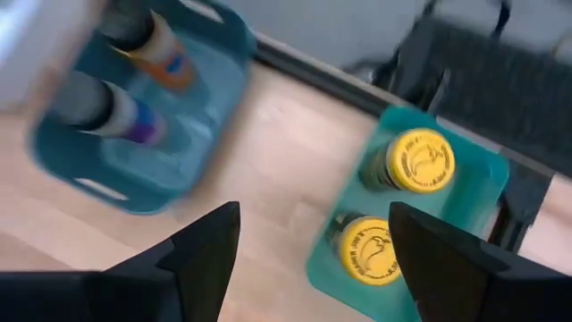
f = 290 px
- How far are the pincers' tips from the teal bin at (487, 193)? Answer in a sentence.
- The gap between the jaw tips and the teal bin at (487, 193) is about 0.245 m.
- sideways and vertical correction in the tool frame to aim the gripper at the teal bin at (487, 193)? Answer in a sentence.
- The gripper should go 0.179 m to the right and 0.069 m down.
